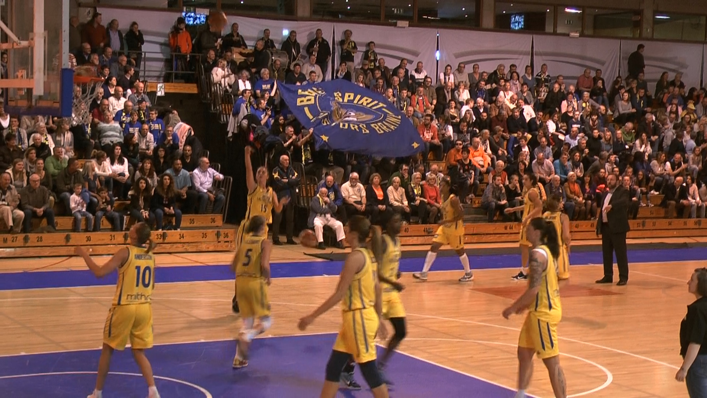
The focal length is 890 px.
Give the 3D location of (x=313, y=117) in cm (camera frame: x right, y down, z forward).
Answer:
(-94, -189, 2080)

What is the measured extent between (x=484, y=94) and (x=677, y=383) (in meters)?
17.1

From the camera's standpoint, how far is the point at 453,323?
12156 millimetres

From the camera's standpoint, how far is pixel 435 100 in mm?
24547

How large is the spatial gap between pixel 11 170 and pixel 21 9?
859cm

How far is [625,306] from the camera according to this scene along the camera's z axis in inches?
549

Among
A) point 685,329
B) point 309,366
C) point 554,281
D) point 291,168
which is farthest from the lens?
point 291,168

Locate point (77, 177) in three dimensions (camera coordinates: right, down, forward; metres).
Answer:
(-5.40, -0.42, 17.52)

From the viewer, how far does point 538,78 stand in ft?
91.2

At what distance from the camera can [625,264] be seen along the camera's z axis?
1602cm

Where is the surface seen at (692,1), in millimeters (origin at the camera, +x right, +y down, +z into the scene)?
(12073, -7024, 31828)

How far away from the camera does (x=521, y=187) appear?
2233cm

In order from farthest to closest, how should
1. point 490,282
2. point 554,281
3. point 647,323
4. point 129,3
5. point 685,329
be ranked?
point 129,3 → point 490,282 → point 647,323 → point 554,281 → point 685,329

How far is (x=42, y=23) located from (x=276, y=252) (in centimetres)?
1053

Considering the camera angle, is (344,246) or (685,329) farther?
(344,246)

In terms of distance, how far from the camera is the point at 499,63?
2869 centimetres

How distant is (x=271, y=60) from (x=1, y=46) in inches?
574

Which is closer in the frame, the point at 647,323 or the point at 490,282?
the point at 647,323

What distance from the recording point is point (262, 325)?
9445 mm

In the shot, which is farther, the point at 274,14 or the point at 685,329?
the point at 274,14

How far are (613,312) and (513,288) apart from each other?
230 cm

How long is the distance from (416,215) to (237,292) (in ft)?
39.6

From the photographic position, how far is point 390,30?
26.9m
